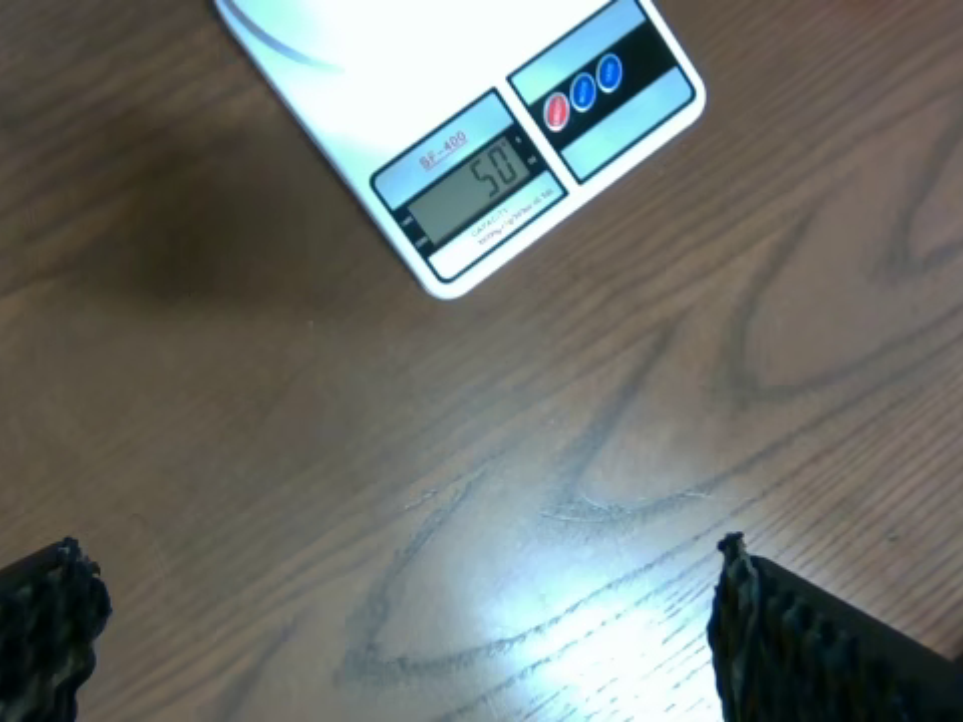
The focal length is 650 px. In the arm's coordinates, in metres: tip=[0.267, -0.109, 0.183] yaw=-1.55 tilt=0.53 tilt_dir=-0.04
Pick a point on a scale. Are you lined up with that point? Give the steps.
Scale: at (482, 107)
Where the gripper would land: (394, 472)
Offset right in the picture ≈ 0.034 m
Offset up in the picture ≈ 0.153 m
Picture right, in the arm's axes = (cos(yaw), sin(yaw)) = (cos(-1.55), sin(-1.55)) = (0.021, -1.000)
Picture up, in the arm's axes = (-sin(yaw), cos(yaw)) = (1.000, 0.021)
Move = offset right · picture right + offset up · picture up = 0.034 · (0.021, -1.000) + 0.153 · (1.000, 0.021) = (0.154, -0.031) m
Goal = tip + move = (0.267, -0.109) + (0.154, -0.031) = (0.421, -0.140) m
Distance to move = √(0.154² + (-0.031)²) = 0.157 m
Lined up (within 0.02 m)? 0.157 ≥ 0.02, so no
